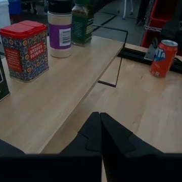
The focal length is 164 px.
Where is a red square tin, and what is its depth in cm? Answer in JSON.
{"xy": [25, 49], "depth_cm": 24.1}
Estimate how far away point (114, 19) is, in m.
4.469
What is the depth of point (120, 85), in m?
0.558
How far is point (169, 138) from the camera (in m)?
0.395
